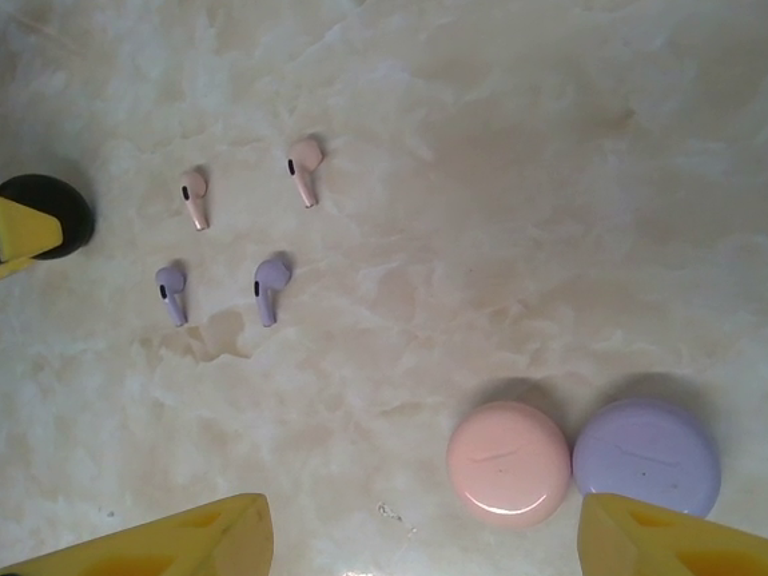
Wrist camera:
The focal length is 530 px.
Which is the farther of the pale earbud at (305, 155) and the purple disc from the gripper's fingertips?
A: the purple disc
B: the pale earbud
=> B: the pale earbud
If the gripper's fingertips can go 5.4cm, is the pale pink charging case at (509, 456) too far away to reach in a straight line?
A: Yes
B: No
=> A: Yes
